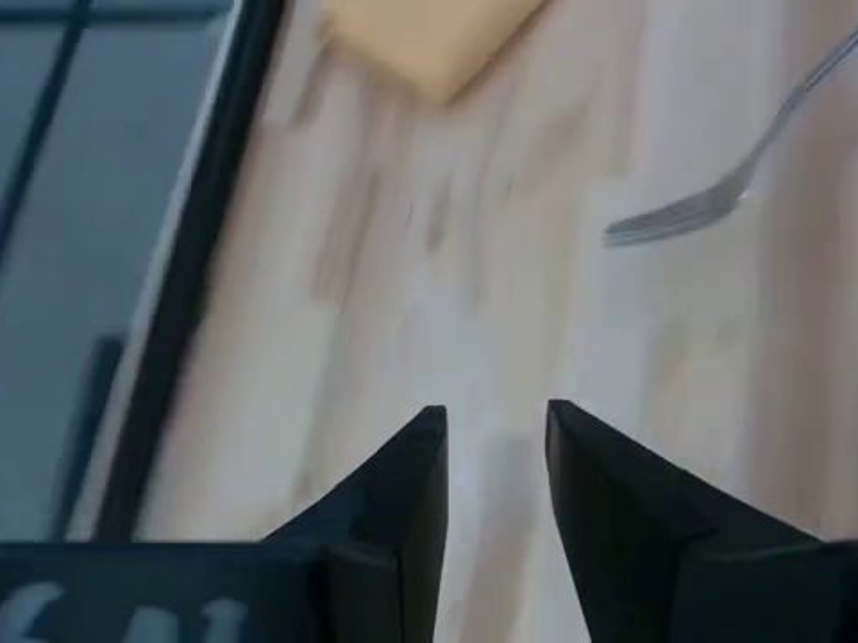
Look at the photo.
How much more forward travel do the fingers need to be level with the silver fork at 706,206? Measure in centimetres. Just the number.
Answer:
21.1
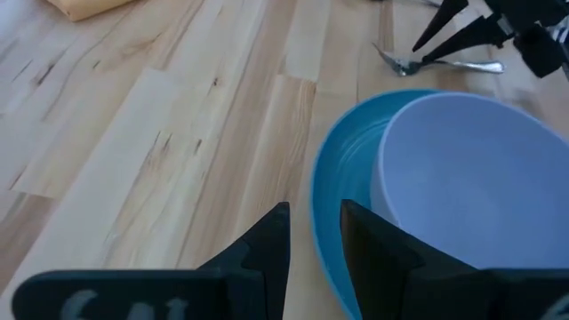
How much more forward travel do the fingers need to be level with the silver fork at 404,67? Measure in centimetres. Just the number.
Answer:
26.3
